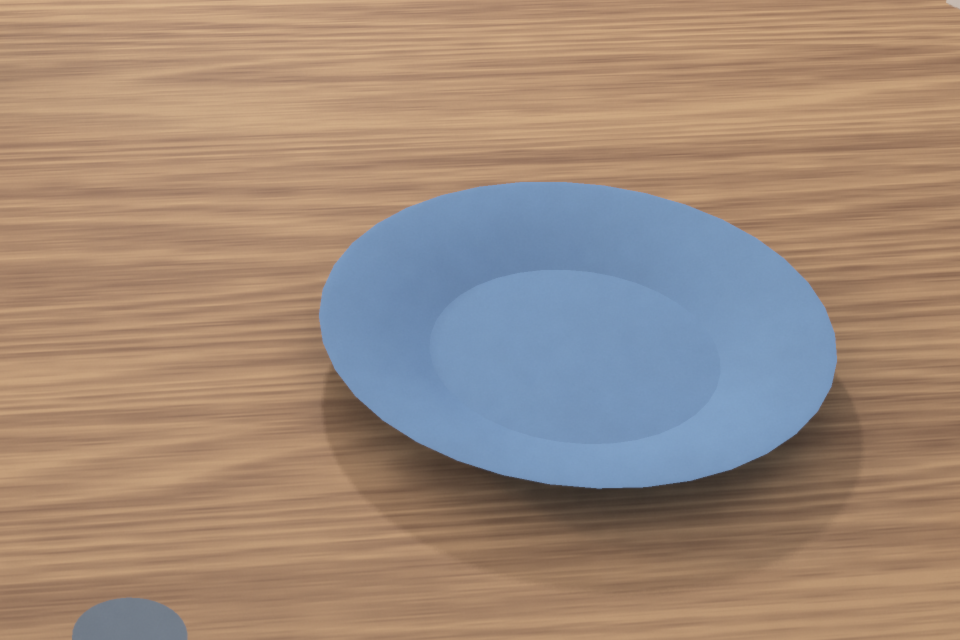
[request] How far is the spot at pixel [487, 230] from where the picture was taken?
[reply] Looking through the camera, the spot at pixel [487, 230] is about 1148 mm away.
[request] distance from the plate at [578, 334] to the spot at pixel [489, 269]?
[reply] A straight line from the plate at [578, 334] to the spot at pixel [489, 269] would be 47 mm long.
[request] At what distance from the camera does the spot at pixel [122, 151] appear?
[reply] The camera is separated from the spot at pixel [122, 151] by 1193 mm.
